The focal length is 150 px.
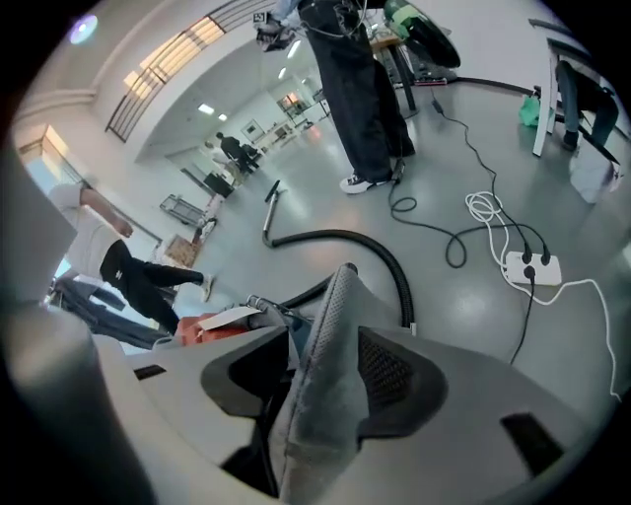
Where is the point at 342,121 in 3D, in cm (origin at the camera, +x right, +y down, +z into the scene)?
(9.7, -59.0, 52.9)

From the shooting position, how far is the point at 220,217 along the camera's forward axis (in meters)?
2.398

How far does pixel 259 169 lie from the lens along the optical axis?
2.804m

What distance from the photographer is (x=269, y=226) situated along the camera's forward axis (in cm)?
106.2

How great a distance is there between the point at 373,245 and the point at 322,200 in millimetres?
495

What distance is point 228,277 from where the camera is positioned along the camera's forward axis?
40.54 inches

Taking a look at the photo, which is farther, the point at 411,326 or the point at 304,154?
the point at 304,154

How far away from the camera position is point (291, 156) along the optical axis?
1.978 meters

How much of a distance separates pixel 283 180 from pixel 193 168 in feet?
13.817

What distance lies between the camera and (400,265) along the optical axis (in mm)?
465

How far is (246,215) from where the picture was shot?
5.015ft

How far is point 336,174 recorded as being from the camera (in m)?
0.977

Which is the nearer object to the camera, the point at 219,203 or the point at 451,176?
the point at 451,176

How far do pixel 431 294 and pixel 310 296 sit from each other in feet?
1.377

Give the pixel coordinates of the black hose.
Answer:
(381, 252)

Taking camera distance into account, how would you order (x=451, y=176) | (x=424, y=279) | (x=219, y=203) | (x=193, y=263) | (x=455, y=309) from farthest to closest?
(x=219, y=203) → (x=193, y=263) → (x=451, y=176) → (x=424, y=279) → (x=455, y=309)

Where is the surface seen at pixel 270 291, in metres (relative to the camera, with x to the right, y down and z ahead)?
(-0.247, 0.180, 0.710)

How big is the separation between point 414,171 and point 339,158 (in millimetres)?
680
